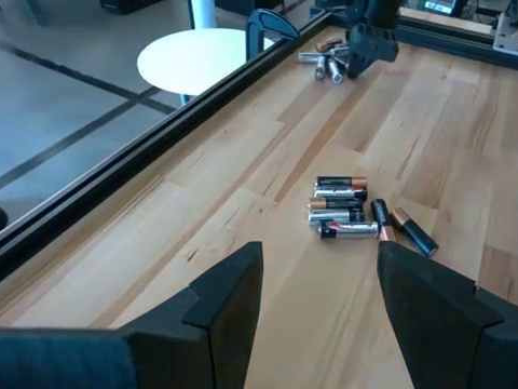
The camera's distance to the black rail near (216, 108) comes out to 42.6 cm.
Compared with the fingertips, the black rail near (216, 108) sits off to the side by 10.6 cm to the left.
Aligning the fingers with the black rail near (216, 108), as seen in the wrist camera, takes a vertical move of 1.2 cm up.
